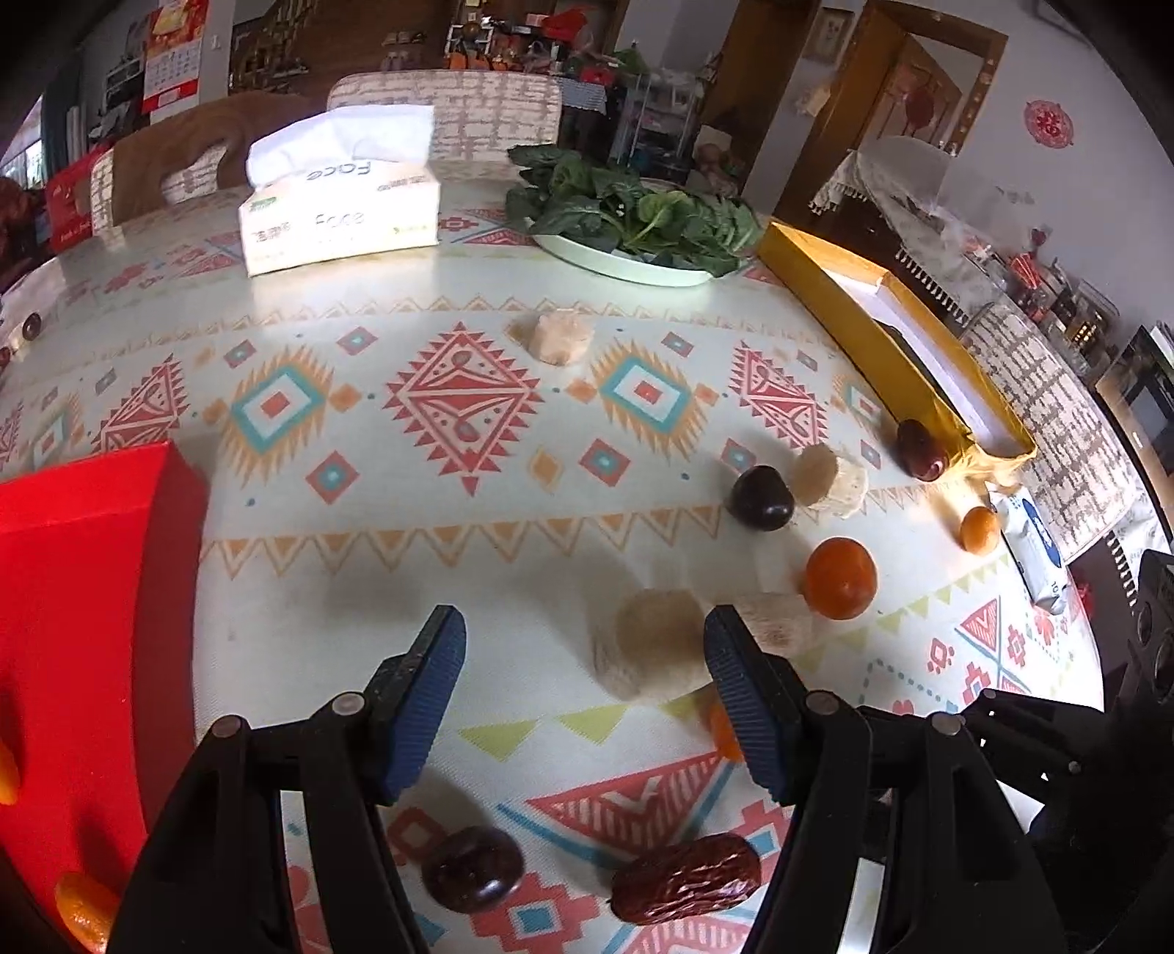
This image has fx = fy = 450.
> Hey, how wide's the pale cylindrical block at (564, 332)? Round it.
It's about 3 cm across.
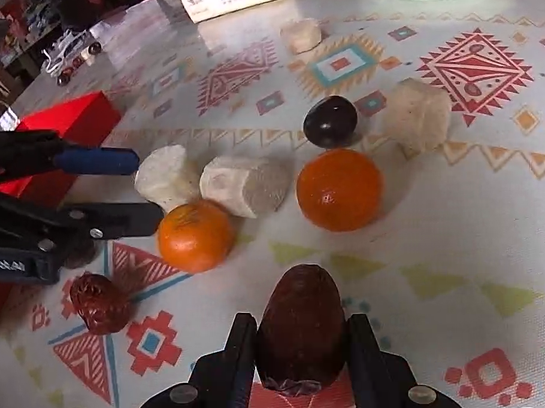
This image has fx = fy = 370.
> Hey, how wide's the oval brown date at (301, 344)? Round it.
It's about 3 cm across.
